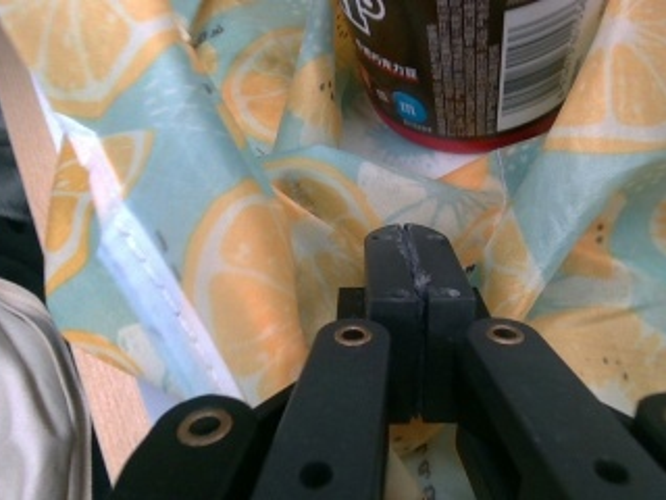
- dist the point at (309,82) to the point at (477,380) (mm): 95
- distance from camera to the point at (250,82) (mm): 148
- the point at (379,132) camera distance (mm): 136
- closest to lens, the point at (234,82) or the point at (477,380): point at (477,380)
